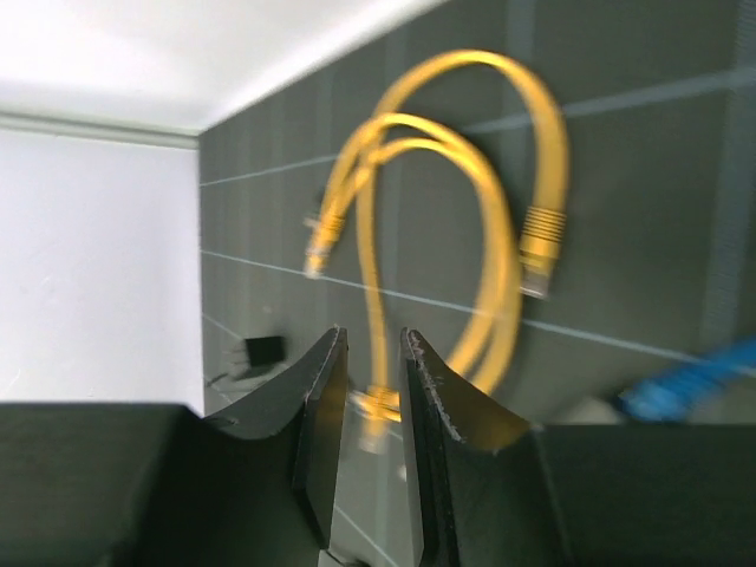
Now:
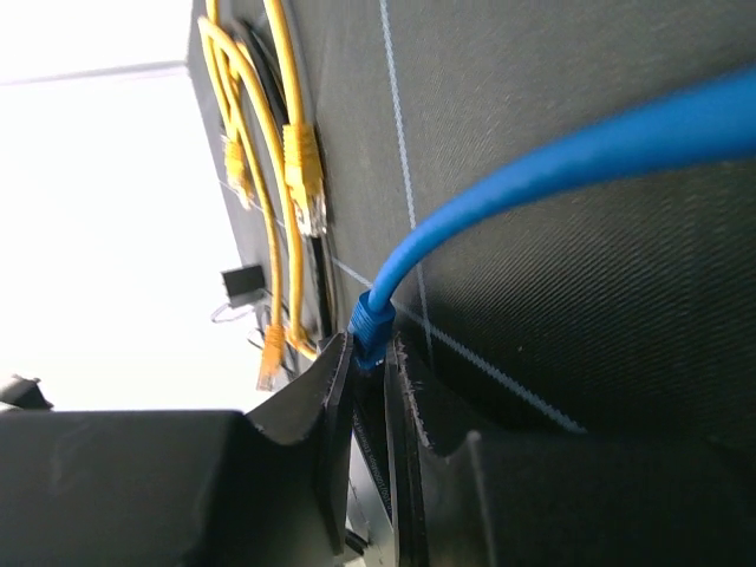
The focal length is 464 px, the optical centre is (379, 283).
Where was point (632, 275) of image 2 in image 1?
out of view
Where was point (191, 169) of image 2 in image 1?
[171, 235]
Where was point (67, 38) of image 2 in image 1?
[113, 90]
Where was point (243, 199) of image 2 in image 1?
[312, 269]
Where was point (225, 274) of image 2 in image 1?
[248, 340]
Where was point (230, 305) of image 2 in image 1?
[236, 376]
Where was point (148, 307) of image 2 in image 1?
[81, 374]
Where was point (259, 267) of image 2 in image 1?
[278, 338]
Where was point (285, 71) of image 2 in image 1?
[556, 170]
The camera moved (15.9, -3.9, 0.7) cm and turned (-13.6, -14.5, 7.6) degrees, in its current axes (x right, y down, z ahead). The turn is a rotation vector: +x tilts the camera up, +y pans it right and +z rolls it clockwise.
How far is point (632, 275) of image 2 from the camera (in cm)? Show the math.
In image 1: out of view, so can't triangulate
Depth by eye ≈ 6.3 cm
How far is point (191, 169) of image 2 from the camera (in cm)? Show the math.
In image 1: (171, 235)
Lens distortion: small
Corrected for the turn = (171, 235) rotated by (13.6, 14.5, -7.6) degrees = (283, 147)
Shift in x = 283 - 191 = 92 px
Pixels from centre = 283 - 379 = -96 px
Depth = (focal length · move right - pixels from centre · move ahead) / shift = (464 · 15.9 - (-96) · 0.7) / 92 = (7377.6 - (-67.2)) / 92 = 7444.8 / 92 = 80.9 cm
